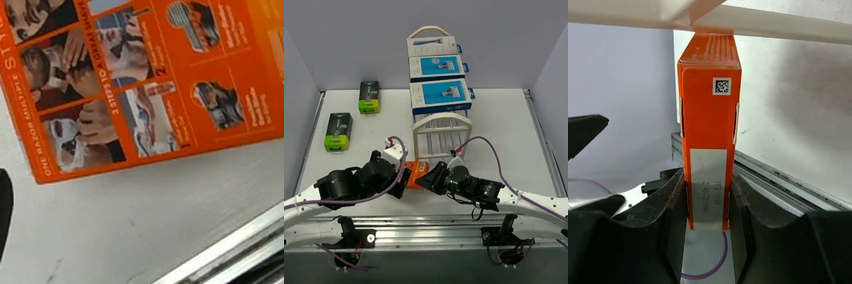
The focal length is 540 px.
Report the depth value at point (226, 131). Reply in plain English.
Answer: Point (226, 131) sits about 0.21 m away.
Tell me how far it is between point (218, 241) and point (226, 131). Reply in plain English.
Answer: ~0.18 m
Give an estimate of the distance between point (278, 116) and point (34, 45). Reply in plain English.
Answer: It comes to 0.12 m.
